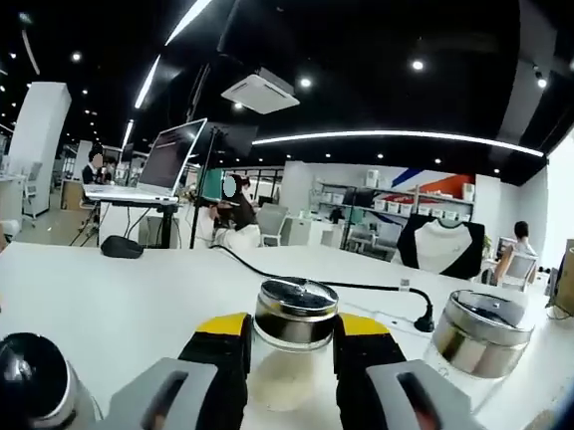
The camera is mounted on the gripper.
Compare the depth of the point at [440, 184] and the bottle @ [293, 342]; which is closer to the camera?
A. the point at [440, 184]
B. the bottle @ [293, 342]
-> B.
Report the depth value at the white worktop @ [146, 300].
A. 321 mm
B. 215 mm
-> B.
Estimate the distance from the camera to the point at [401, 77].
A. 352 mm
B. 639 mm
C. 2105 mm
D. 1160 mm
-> C.
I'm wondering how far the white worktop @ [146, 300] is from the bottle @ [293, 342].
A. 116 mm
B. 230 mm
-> B.
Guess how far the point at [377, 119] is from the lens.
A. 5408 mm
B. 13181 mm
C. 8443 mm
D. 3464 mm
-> D.
